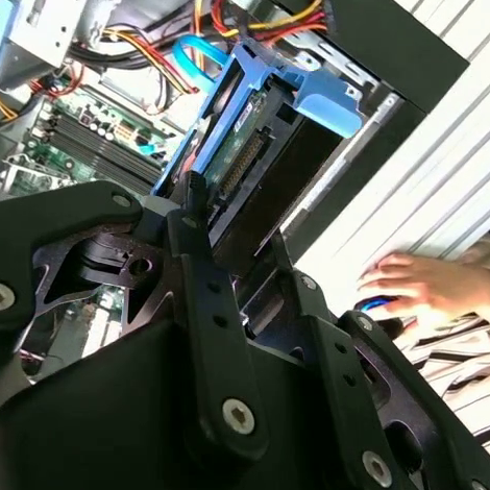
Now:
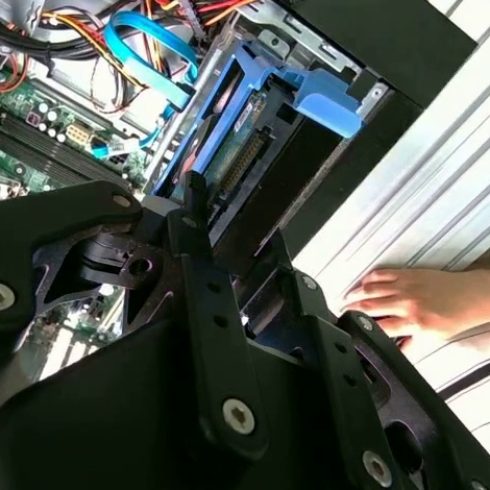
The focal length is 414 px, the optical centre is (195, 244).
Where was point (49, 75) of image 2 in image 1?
[100, 82]
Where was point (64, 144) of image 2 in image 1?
[111, 142]
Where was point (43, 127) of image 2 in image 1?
[93, 127]
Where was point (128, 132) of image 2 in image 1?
[167, 132]
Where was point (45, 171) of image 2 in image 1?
[92, 165]
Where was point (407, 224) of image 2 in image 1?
[409, 215]
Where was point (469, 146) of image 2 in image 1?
[464, 146]
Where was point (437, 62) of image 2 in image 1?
[437, 78]
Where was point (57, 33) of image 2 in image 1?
[115, 47]
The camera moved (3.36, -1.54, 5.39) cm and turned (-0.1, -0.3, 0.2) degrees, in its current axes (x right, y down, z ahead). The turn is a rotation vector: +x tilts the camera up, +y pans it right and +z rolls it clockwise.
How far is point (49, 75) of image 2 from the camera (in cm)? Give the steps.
Same point in image 1: (100, 82)
Lens distortion: small
Without the rotation = (100, 82) rotated by (0.1, 0.3, -0.2) degrees = (102, 82)
Shift in x = 102 − 49 = 53 px
Pixels from centre = 102 − 195 = -93 px
Depth = (focal length × move right − pixels from centre × move ahead) ÷ shift = (414 × 3.36 − (-93) × 5.39) ÷ 53 = (1391.04 − (-501.27)) ÷ 53 = 1892.31 ÷ 53 = 35.7 cm
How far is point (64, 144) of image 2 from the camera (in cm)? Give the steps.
Same point in image 1: (111, 142)
Lens distortion: small
Without the rotation = (111, 142) rotated by (0.1, 0.3, -0.2) degrees = (113, 142)
Shift in x = 113 − 64 = 49 px
Pixels from centre = 113 − 195 = -82 px
Depth = (focal length × move right − pixels from centre × move ahead) ÷ shift = (414 × 3.36 − (-82) × 5.39) ÷ 49 = (1391.04 − (-441.98)) ÷ 49 = 1833.02 ÷ 49 = 37.4 cm
